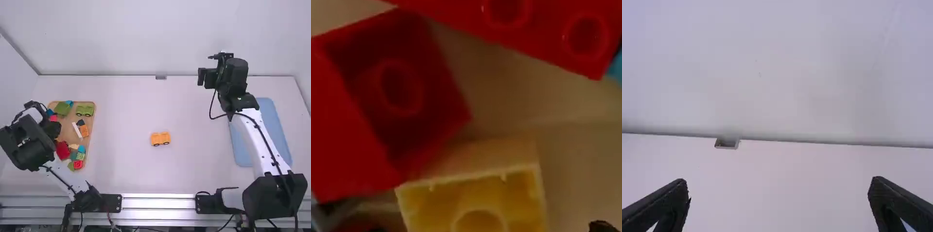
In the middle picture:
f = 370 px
Answer this for the image: point (547,124) closer to the camera than point (356,25)? Answer yes or no. no
Judging from the image, how far is point (547,124) from point (575,170)? 1.7 cm
Along the viewing direction, how far away is point (417,135)? 9.0 cm
Depth of point (575,170) from the viewer? 10.7 cm
the depth at point (469,101)? 10.4 cm
What distance separates point (580,194) from the camera? 10.9 cm
What is the distance between point (555,204) and point (356,25), measured point to point? 7.5 cm
Please report the distance between the lens and point (555,204). 11.1 cm
